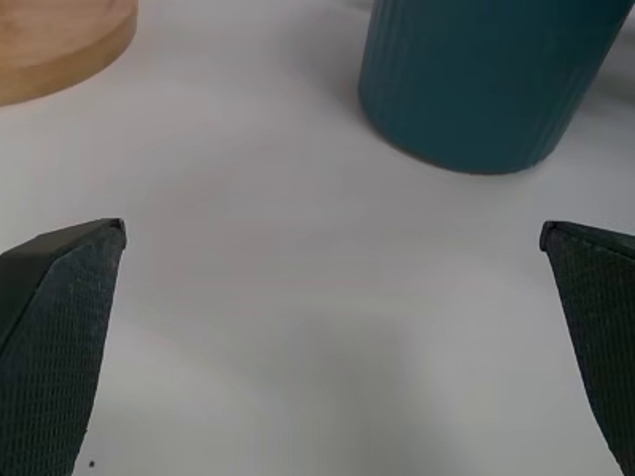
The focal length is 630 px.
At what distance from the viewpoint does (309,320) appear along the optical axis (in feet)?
0.507

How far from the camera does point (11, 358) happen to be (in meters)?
0.063

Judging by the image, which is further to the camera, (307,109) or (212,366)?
(307,109)

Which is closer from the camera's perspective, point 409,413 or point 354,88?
point 409,413

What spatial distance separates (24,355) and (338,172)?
0.474 ft

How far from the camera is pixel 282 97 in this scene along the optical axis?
0.226 metres

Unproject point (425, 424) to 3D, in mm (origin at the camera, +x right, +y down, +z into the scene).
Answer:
(23, 40, 140)

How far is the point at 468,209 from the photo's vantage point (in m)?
0.199

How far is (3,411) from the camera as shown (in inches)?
2.44

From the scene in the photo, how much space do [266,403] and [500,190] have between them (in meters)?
0.112

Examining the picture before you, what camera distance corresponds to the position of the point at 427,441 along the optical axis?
13.7cm

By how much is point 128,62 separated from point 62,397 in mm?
180

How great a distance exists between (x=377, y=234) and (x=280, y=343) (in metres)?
0.051

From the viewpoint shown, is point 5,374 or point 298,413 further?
point 298,413

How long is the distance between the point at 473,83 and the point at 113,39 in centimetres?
13.1

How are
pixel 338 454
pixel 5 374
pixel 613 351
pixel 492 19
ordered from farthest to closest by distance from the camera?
pixel 492 19 > pixel 338 454 > pixel 613 351 > pixel 5 374

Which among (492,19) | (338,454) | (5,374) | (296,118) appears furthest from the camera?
(296,118)

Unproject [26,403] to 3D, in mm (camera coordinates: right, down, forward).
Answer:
(-31, 18, 67)

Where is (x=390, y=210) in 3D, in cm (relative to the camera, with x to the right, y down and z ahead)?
(2.2, -0.8, 19.3)

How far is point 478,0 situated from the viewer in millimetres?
167

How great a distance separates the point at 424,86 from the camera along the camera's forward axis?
0.190m

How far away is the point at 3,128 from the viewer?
194mm

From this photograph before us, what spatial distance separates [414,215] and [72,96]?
123 mm
